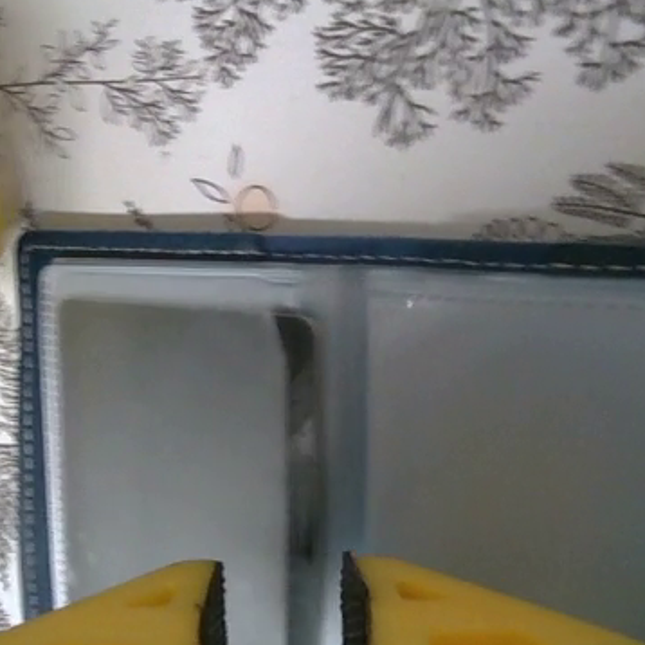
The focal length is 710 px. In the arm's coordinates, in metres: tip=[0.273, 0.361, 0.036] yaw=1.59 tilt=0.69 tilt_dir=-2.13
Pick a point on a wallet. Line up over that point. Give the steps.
Wallet: at (597, 431)
Where the gripper would land: (356, 539)
Gap right in the picture ~ 0.034 m
Gap up in the picture ~ 0.021 m
Picture right, in the arm's axes = (cos(yaw), sin(yaw)) = (cos(1.59), sin(1.59)) = (-0.019, 1.000)
Picture up, in the arm's axes = (-sin(yaw), cos(yaw)) = (-1.000, -0.019)
Move = gap right * picture right + gap up * picture up = 0.034 * (-0.019, 1.000) + 0.021 * (-1.000, -0.019) = (-0.022, 0.034) m
Goal = tip + move = (0.273, 0.361) + (-0.022, 0.034) = (0.251, 0.395) m
Length of the move = sqrt((-0.022)**2 + 0.034**2) = 0.040 m
Lined up to begin with (within 0.02 m)? 0.040 >= 0.02, so no
